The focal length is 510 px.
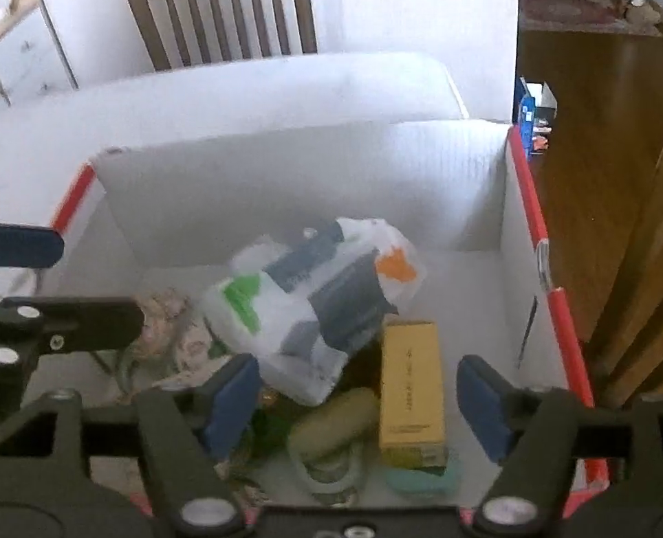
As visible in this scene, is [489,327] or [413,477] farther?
[489,327]

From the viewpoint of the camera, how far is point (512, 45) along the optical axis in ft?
4.07

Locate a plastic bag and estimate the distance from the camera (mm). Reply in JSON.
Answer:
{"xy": [318, 299], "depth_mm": 246}

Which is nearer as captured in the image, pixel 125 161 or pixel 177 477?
pixel 177 477

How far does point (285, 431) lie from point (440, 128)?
191 millimetres

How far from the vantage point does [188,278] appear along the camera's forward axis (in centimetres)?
37.7

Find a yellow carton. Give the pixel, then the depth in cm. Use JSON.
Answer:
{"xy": [408, 395], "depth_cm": 23.6}

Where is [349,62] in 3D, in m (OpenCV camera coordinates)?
(0.019, -0.242, 0.567)

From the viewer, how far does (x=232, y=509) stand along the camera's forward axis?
0.06 meters

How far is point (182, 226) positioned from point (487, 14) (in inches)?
45.62

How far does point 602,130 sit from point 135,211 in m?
1.75

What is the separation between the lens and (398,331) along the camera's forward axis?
0.26m

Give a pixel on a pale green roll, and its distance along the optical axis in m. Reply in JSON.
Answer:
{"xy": [333, 425], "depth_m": 0.248}

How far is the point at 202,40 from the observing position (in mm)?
1208

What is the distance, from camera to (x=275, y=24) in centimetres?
119.0

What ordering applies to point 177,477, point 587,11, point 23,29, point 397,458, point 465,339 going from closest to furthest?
1. point 177,477
2. point 397,458
3. point 465,339
4. point 23,29
5. point 587,11

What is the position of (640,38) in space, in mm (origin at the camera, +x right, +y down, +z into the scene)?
(1530, -1142, 2023)

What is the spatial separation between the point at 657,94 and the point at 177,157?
2117 mm

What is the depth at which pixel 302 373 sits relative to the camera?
0.804 feet

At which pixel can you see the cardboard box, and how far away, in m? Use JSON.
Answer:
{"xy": [318, 161], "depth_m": 0.311}

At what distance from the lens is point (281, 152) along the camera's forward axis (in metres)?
0.31
